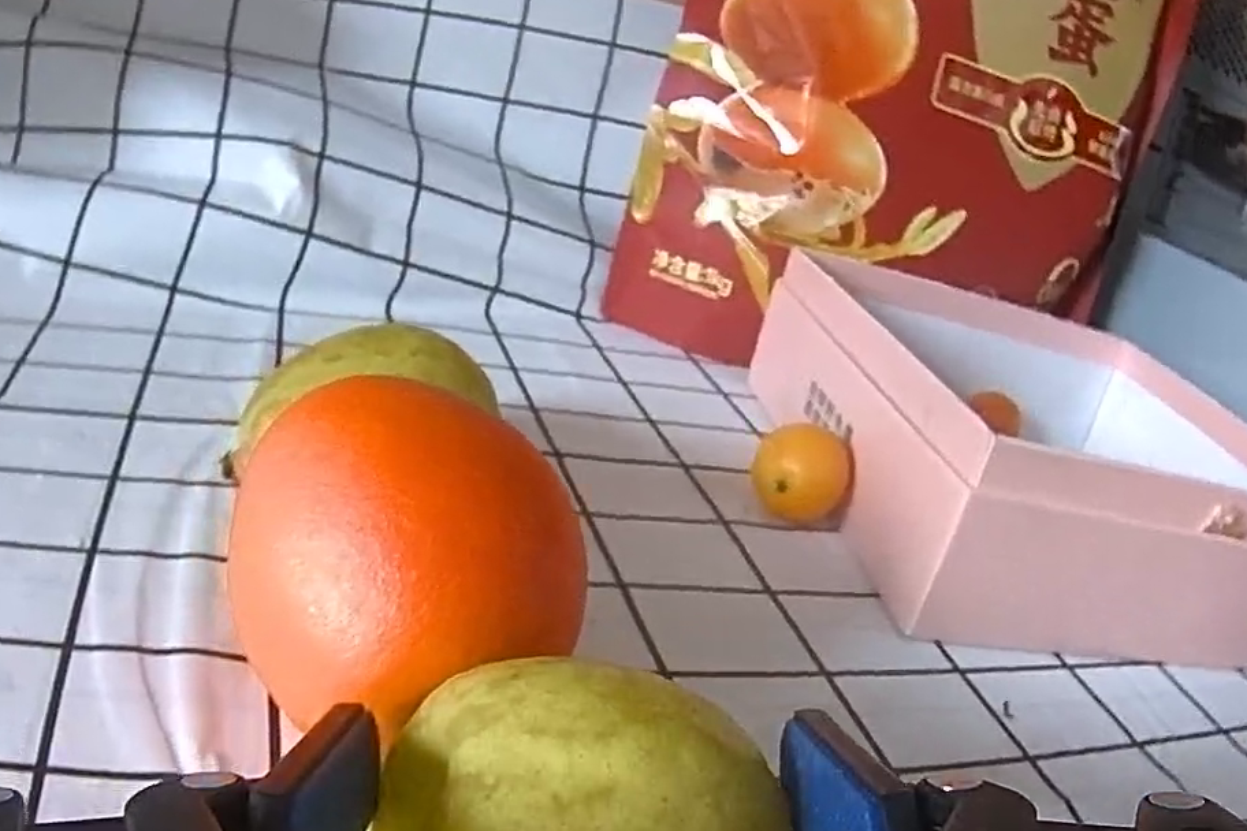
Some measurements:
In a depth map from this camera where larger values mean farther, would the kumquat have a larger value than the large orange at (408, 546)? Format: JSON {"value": "yes"}
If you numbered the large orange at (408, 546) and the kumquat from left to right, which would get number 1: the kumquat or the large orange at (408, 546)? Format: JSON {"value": "the large orange"}
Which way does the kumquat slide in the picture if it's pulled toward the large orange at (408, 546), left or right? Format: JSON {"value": "left"}
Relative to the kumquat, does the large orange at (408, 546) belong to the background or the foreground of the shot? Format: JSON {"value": "the foreground"}
